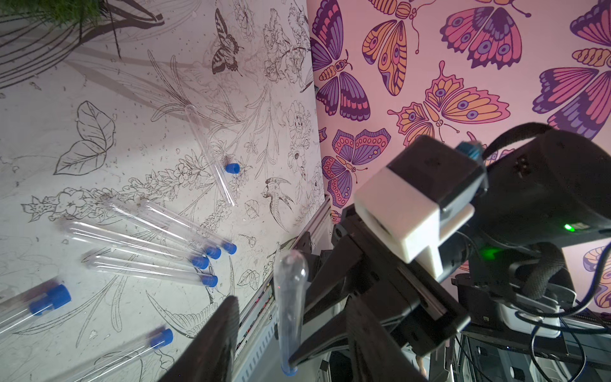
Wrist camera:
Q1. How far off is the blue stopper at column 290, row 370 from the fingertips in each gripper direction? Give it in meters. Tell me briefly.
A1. Approximately 0.004 m to the left, 0.080 m down and 0.014 m forward.

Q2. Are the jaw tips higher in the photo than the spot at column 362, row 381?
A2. Yes.

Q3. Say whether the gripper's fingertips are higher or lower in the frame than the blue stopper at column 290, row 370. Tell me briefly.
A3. The gripper's fingertips are higher in the frame.

